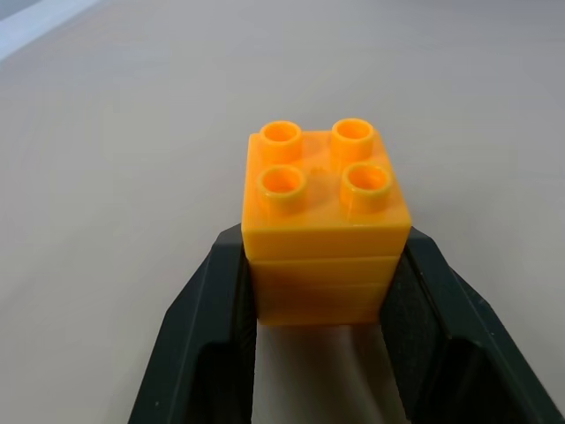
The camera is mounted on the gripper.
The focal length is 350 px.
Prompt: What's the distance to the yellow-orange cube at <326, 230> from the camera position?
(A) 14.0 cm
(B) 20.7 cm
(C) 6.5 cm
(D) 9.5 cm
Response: C

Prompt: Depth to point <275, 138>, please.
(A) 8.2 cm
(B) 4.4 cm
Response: A

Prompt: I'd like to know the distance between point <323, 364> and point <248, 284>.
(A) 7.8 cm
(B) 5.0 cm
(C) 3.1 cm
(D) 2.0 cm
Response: C

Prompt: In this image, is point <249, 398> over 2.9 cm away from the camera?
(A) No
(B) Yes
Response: B

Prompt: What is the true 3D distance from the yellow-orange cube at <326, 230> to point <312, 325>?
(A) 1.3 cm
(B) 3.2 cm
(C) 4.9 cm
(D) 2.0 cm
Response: B

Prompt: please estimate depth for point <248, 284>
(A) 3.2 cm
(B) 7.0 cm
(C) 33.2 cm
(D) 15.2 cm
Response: B

